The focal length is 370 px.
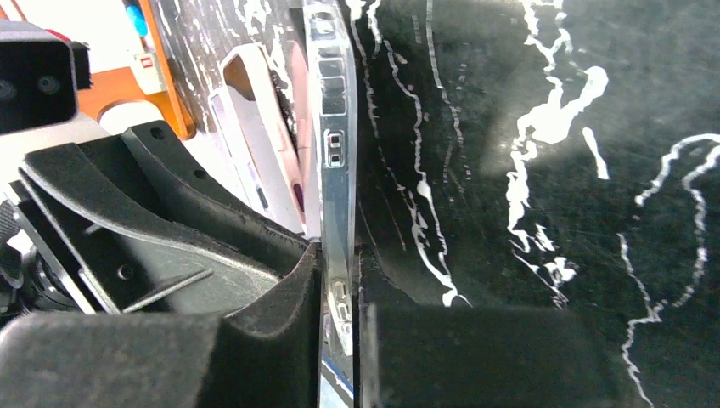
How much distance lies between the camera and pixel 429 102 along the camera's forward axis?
0.375ft

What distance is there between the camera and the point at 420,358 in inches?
1.23

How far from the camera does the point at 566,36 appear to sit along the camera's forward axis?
0.239ft

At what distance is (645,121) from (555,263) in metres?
0.043

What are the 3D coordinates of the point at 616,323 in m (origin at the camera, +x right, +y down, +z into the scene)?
(0.062, 0.028, 0.088)

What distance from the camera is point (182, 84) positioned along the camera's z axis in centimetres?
53.8

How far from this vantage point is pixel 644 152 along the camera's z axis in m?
0.069

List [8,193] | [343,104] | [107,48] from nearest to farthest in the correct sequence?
[343,104]
[8,193]
[107,48]

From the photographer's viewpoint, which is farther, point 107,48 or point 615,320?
point 107,48

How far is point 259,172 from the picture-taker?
0.958ft

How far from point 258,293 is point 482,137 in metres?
0.103

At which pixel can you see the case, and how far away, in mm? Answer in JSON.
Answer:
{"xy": [333, 127], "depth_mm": 111}

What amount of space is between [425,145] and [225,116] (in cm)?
24.9

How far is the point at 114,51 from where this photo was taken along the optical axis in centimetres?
66.5

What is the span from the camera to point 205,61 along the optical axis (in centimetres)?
35.7

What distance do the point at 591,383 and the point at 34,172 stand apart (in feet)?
0.622

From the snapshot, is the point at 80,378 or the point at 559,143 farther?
the point at 559,143

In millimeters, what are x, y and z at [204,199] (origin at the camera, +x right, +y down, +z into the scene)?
(-76, -4, 178)
